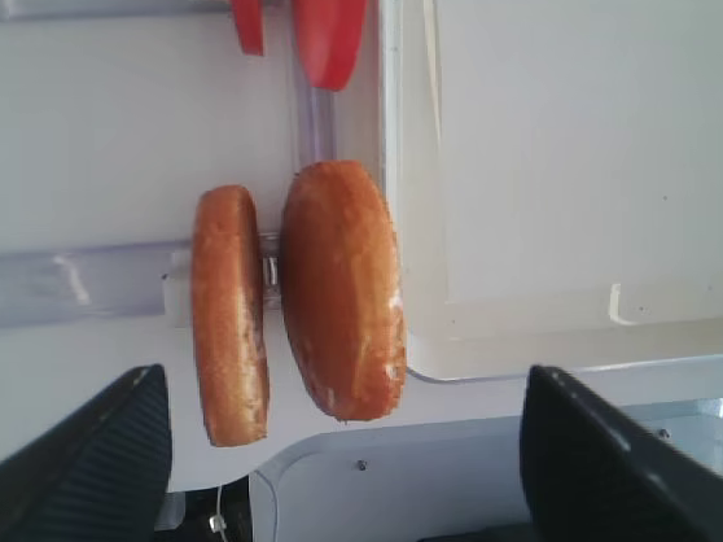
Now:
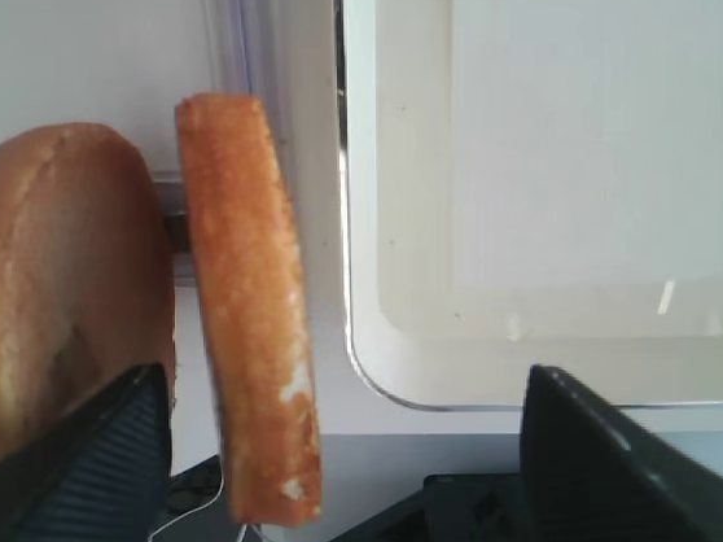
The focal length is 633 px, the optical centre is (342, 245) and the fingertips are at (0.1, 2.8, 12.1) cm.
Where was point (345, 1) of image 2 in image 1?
[385, 110]
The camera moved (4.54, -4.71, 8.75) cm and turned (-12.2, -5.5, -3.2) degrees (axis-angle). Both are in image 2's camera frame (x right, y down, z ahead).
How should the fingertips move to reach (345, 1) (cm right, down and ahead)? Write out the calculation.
Same point in image 1: (385, 110)
Lens distortion: small
Corrected for the turn = (385, 110) rotated by (12.2, 5.5, 3.2) degrees = (464, -38)
Shift in x = 464 − 345 = 119 px
Pixels from centre = 464 − 342 = 122 px
Depth = (focal length × move right − pixels from centre × move ahead) ÷ shift = (633 × 4.54 − 122 × 8.75) ÷ 119 = (2873.82 − 1067.5) ÷ 119 = 1806.32 ÷ 119 = 15.2 cm
Right of the camera = (x − centre x) × depth ÷ focal length = (345 − 342) × 15.2 ÷ 633 = 0.1 cm
Down from the camera = (y − centre y) × depth ÷ focal length = (1 − 245) × 15.2 ÷ 633 = -5.9 cm
From the fingertips = (right, down, depth) − fingertips = (0.1, -5.9, 15.2) − (0.1, 2.8, 12.1) = (0.0, -8.7, 3.1) cm
Would the fingertips close on that exact spot? no
